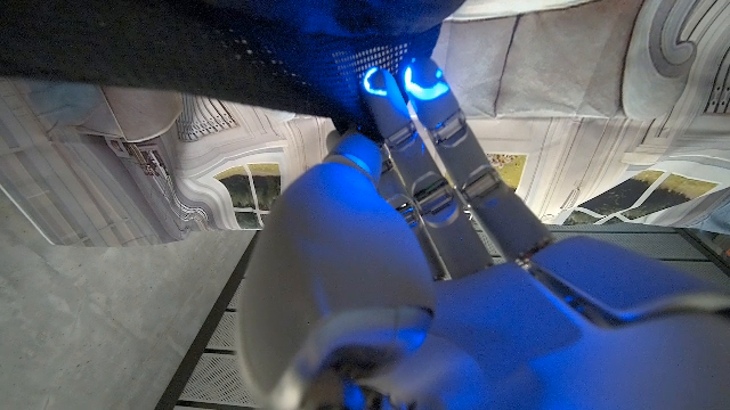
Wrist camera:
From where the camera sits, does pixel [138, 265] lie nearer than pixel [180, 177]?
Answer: no
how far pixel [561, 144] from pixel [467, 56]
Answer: around 24 centimetres
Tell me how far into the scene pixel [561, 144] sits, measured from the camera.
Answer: around 48 centimetres
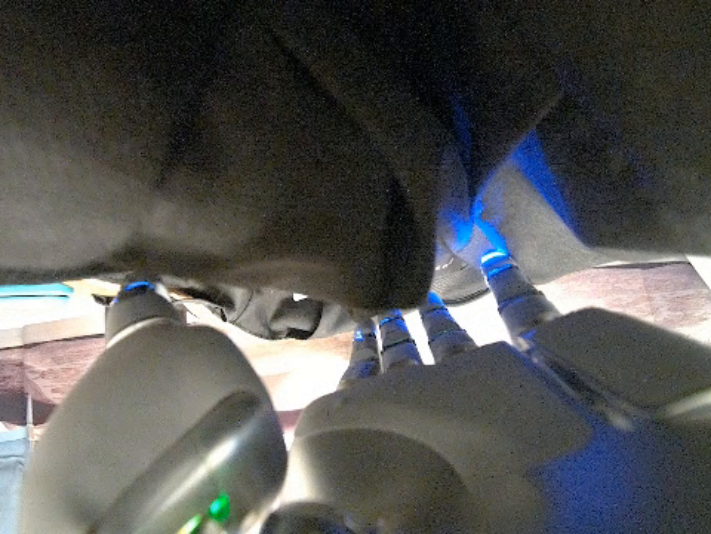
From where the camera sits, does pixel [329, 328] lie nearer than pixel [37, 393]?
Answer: yes
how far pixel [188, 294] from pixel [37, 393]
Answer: around 66 centimetres
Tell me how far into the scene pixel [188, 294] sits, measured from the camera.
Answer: around 22 centimetres
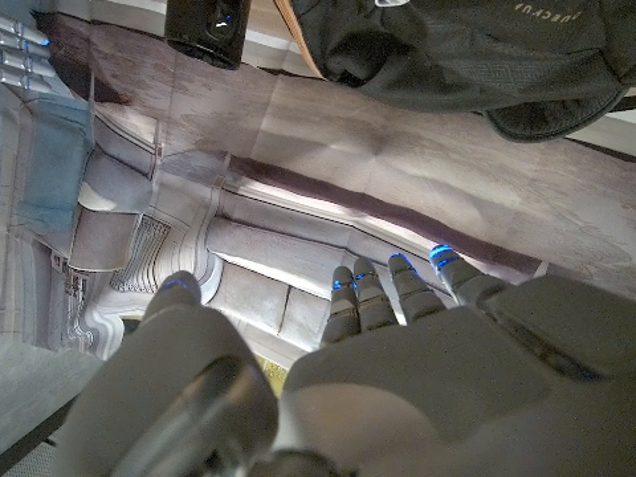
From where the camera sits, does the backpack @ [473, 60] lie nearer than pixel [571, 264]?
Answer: yes
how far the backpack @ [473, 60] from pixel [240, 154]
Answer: around 44 centimetres
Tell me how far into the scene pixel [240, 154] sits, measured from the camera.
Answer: around 60 centimetres
